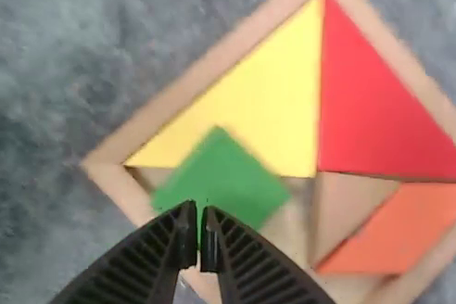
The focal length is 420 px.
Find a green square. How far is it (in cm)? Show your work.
Location: (220, 179)
Edges: (182, 161), (257, 229)
Span in pixels = √((257 − 182)² + (229 − 161)²) = 101 px
True span ≈ 3.7 cm
Distance = focal length × true span / span in pixels = 420 × 3.7 / 101 = 15.4 cm
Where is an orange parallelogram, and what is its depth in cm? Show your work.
Location: (407, 228)
Edges: (379, 206), (425, 252)
Span in pixels = √((425 − 379)² + (252 − 206)²) = 65 px
True span ≈ 2.6 cm
Distance = focal length × true span / span in pixels = 420 × 2.6 / 65 = 16.8 cm
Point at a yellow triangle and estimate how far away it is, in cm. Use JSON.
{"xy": [249, 95], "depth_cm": 15.6}
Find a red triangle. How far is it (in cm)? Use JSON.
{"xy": [370, 113], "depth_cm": 16.2}
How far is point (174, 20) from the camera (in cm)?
16.1
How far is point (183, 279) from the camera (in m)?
0.158
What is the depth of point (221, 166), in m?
0.152
